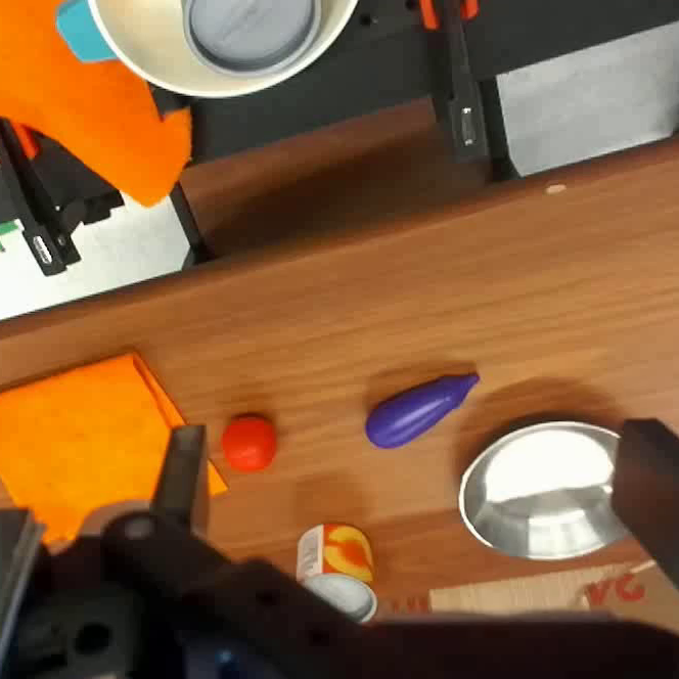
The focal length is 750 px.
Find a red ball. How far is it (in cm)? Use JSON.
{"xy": [249, 442], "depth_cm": 55.1}
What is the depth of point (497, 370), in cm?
53.6
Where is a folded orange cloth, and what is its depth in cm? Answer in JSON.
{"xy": [76, 429], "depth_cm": 58.3}
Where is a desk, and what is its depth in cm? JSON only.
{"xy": [607, 276], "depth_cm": 48.8}
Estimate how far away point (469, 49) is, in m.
0.419
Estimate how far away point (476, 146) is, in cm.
41.6
